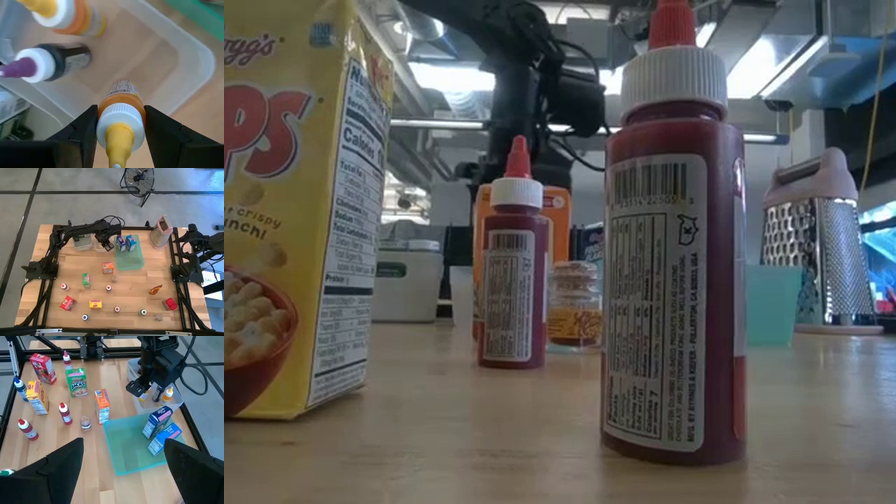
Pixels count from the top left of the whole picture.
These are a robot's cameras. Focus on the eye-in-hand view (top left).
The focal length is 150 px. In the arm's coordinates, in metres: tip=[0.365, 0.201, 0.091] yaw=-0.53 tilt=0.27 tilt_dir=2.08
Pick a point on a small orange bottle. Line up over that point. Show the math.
Small orange bottle: at (121, 101)
Going straight down, the gripper lands at: (120, 111)
Gap right in the image ≈ 0.003 m
Gap up in the image ≈ 0.011 m
Image right, in the arm's axes = (cos(yaw), sin(yaw)) = (cos(-0.53), sin(-0.53)) = (0.863, -0.506)
Image up, in the arm's axes = (-sin(yaw), cos(yaw)) = (0.506, 0.863)
Move = gap right × image right + gap up × image up = 0.003 × (0.863, -0.506) + 0.011 × (0.506, 0.863) = (0.008, 0.008) m
New position = tip + move = (0.365, 0.201) + (0.008, 0.008) = (0.373, 0.209) m
Length of the move = √(0.008² + 0.008²) = 0.011 m
Lined up before moving (within 0.02 m)? 0.011 < 0.02, so yes
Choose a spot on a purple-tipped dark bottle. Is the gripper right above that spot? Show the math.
Purple-tipped dark bottle: at (49, 63)
Going straight down, the gripper lands at: (120, 111)
Gap right in the image ≈ -0.058 m
Gap up in the image ≈ 0.034 m
Image right, in the arm's axes = (cos(yaw), sin(yaw)) = (cos(-0.53), sin(-0.53)) = (0.863, -0.506)
Image up, in the arm's axes = (-sin(yaw), cos(yaw)) = (0.506, 0.863)
Move = gap right × image right + gap up × image up = -0.058 × (0.863, -0.506) + 0.034 × (0.506, 0.863) = (-0.033, 0.059) m
New position = tip + move = (0.365, 0.201) + (-0.033, 0.059) = (0.332, 0.260) m
Length of the move = √((-0.033)² + 0.059²) = 0.068 m
Lined up (within 0.02 m)? 0.068 ≥ 0.02, so no
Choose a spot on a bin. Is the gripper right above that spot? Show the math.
Bin: at (203, 56)
Going straight down, the gripper lands at: (120, 111)
Gap right in the image ≈ 0.063 m
Gap up in the image ≈ 0.038 m
Image right, in the arm's axes = (cos(yaw), sin(yaw)) = (cos(-0.53), sin(-0.53)) = (0.863, -0.506)
Image up, in the arm's axes = (-sin(yaw), cos(yaw)) = (0.506, 0.863)
Move = gap right × image right + gap up × image up = 0.063 × (0.863, -0.506) + 0.038 × (0.506, 0.863) = (0.074, 0.001) m
New position = tip + move = (0.365, 0.201) + (0.074, 0.001) = (0.439, 0.202) m
Length of the move = √(0.074² + 0.001²) = 0.074 m
Lined up (within 0.02 m)? 0.074 ≥ 0.02, so no
